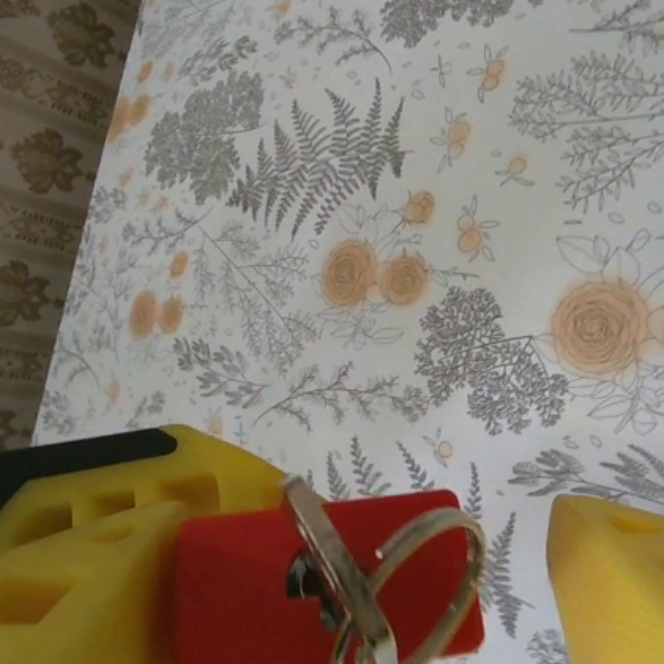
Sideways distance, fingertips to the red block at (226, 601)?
19 mm to the left
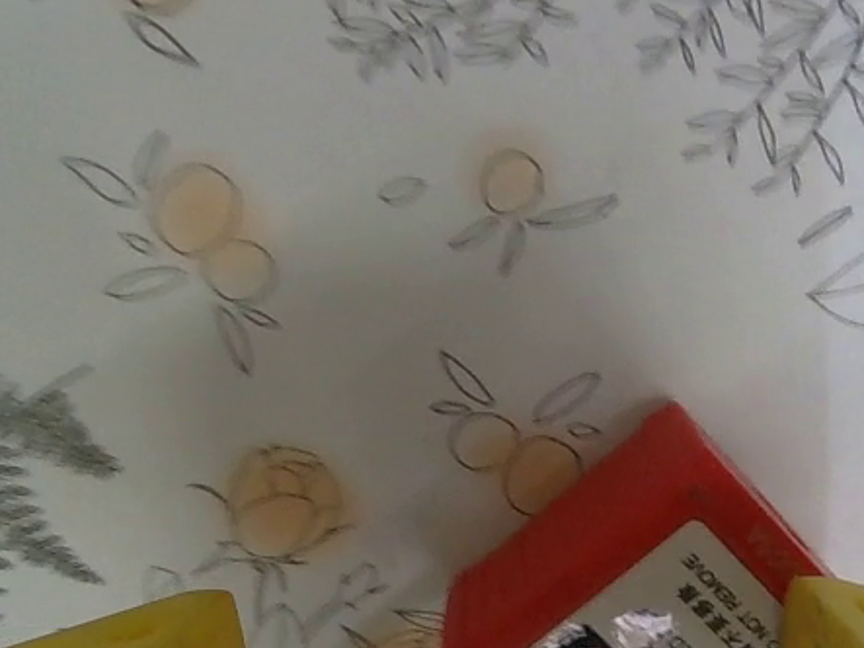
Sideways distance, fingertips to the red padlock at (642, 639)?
17 mm to the right
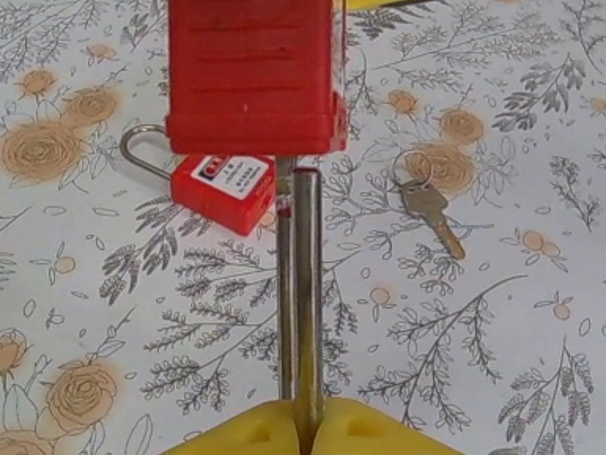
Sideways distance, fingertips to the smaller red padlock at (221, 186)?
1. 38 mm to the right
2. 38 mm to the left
2. 38 mm to the left
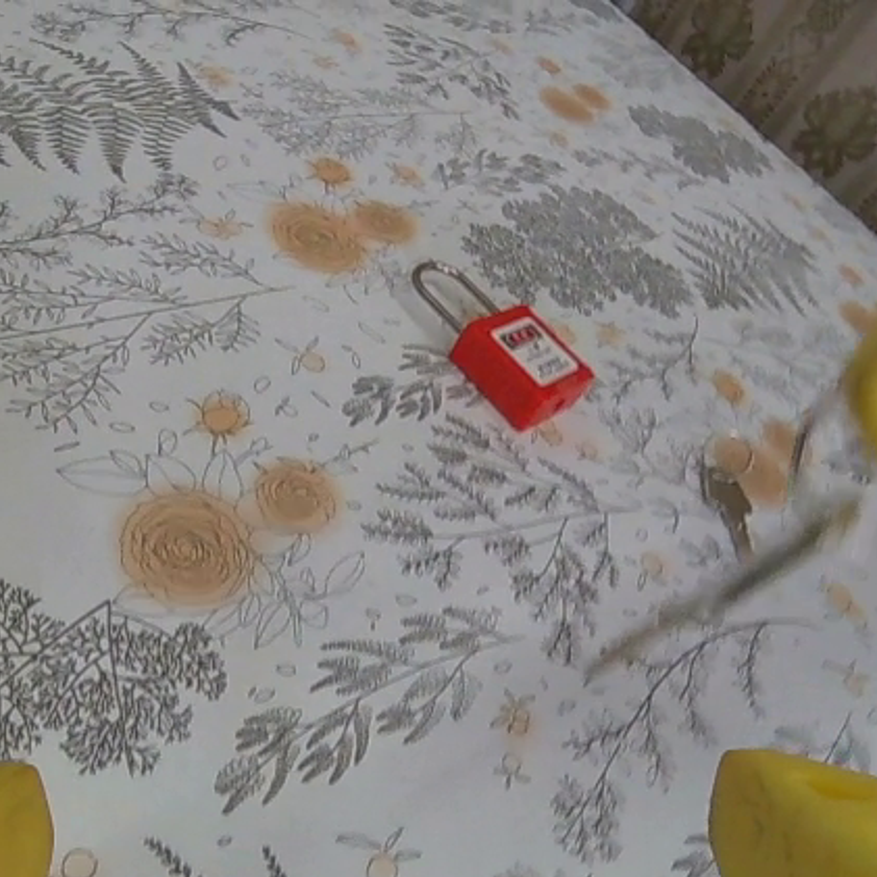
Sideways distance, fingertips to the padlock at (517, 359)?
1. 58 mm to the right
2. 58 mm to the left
1. 58 mm to the right
